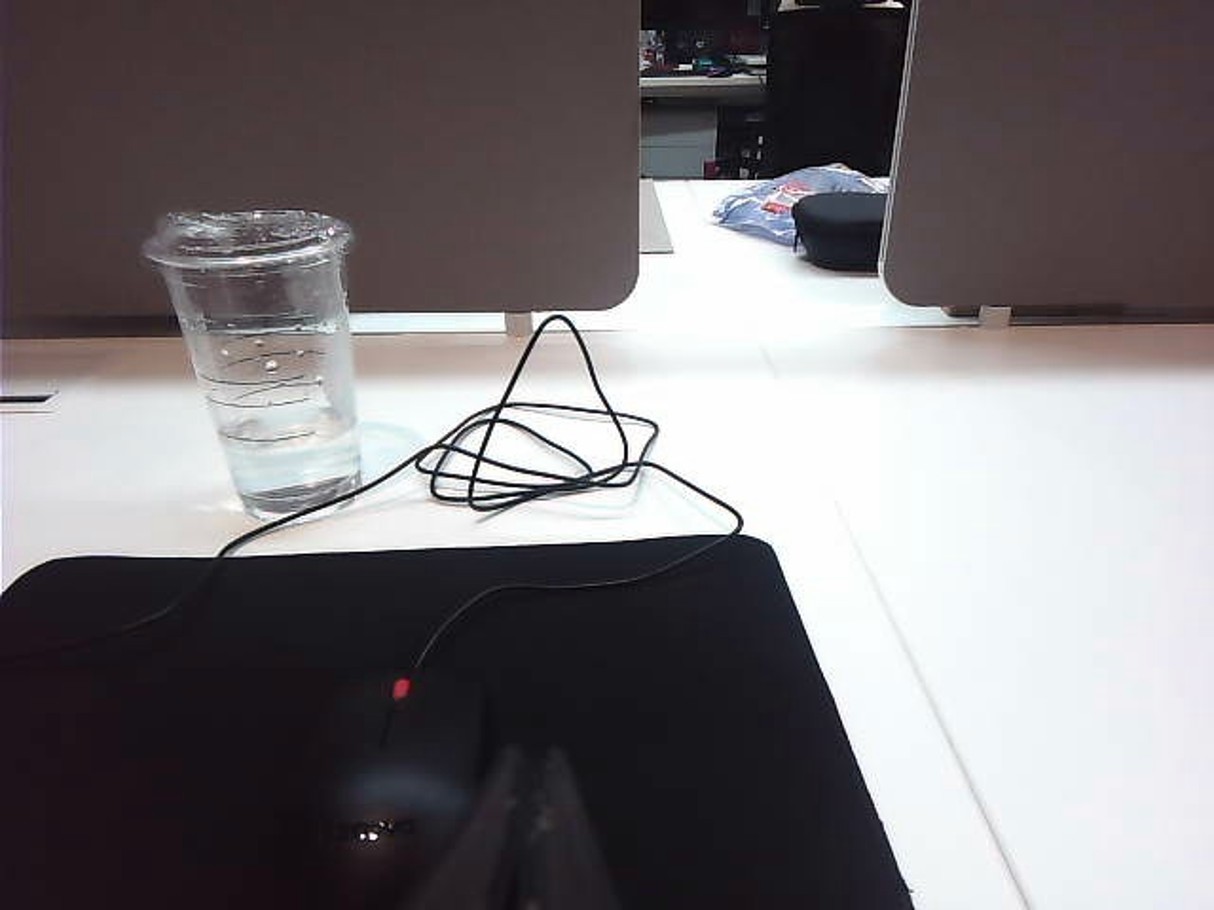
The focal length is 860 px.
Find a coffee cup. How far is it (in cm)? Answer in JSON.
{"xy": [258, 363], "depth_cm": 41.8}
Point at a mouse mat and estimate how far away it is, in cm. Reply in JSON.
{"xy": [626, 655], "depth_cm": 35.5}
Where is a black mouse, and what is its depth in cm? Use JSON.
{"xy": [389, 768], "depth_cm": 26.2}
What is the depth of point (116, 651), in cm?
36.0
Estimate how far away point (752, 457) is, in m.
0.53
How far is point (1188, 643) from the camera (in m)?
0.37
